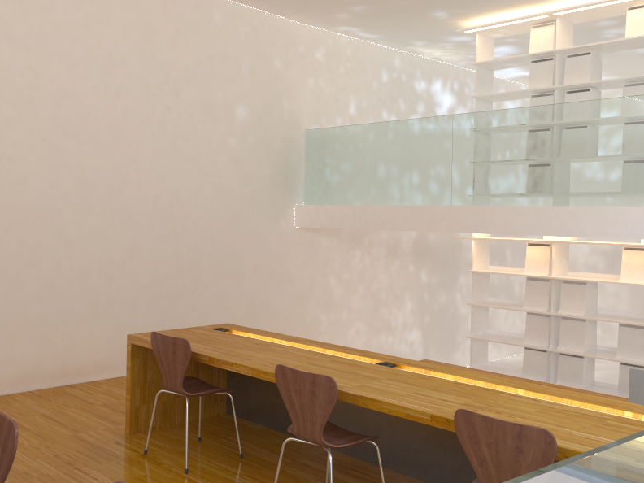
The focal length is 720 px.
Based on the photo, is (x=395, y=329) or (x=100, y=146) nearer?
(x=100, y=146)

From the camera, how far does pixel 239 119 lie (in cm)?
674

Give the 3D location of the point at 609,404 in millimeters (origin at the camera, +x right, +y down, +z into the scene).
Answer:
(1179, 668, 2963)

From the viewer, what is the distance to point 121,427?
4.61m

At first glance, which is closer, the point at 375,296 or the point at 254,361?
the point at 254,361

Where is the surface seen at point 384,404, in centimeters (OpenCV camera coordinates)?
(25, 66, 297)

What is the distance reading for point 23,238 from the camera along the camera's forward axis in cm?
541

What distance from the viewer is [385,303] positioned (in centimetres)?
830

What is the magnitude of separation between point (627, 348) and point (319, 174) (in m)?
3.24

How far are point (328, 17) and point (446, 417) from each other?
16.9 feet

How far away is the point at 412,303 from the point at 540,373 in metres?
2.19

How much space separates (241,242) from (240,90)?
1.43 metres

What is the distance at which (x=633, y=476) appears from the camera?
1.95 metres

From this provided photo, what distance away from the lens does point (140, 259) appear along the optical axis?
609 cm

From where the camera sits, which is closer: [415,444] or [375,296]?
[415,444]

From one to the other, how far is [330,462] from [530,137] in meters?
3.38

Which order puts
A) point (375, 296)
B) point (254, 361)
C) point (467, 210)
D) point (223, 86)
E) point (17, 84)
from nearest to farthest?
point (254, 361) < point (17, 84) < point (467, 210) < point (223, 86) < point (375, 296)

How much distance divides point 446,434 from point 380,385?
0.62 metres

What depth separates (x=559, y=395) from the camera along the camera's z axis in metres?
3.10

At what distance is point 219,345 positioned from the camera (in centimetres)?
416

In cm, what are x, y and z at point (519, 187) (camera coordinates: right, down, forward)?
(154, -42, 555)

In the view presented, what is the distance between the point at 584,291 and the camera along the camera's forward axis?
6420 mm

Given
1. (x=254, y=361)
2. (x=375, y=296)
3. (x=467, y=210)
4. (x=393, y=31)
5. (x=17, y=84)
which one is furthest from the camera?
(x=375, y=296)
